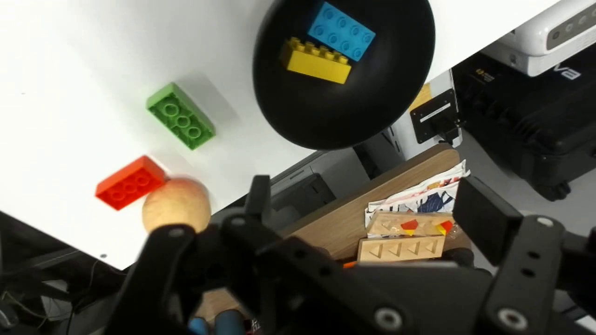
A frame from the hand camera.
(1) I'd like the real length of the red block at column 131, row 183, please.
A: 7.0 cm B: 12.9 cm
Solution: A
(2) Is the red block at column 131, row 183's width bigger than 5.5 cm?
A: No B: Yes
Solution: A
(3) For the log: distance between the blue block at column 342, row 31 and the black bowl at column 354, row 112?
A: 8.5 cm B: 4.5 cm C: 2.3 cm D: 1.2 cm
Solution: A
